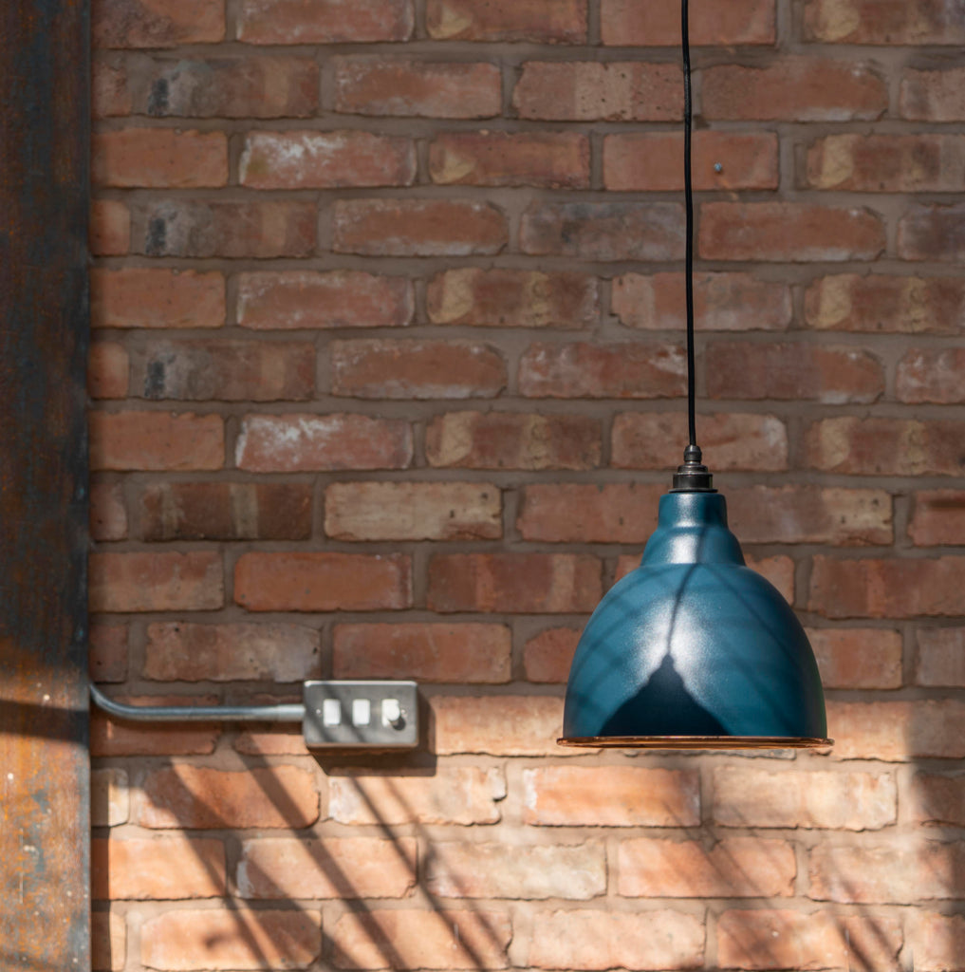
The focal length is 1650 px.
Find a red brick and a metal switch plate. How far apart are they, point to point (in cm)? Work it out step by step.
Red brick: pixel (794, 90), depth ≈ 207.9 cm
Metal switch plate: pixel (361, 715), depth ≈ 200.9 cm
Gap across the image ≈ 94.7 cm
Depth gap = 207.9 - 200.9 = 7.0 cm
Distance = √(gap across the image² + depth gap²) = √(94.7² + 7.0²) = 95.0 cm
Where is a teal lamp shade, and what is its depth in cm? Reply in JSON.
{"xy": [694, 648], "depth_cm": 149.9}
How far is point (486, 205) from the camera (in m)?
2.08
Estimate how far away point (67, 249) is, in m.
2.06
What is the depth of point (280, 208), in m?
2.08
